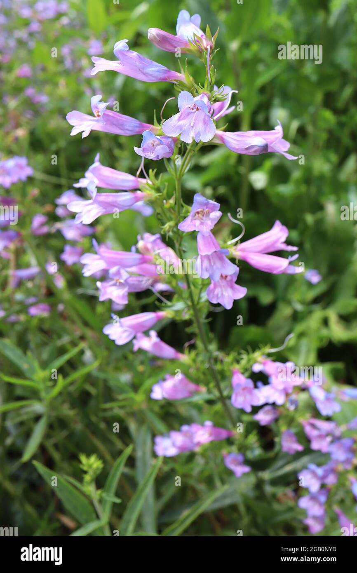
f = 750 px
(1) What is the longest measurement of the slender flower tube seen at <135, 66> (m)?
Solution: 0.028m.
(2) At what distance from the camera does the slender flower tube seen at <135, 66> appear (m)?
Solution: 0.225m.
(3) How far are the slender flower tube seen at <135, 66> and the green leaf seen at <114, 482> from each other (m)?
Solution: 0.152m.
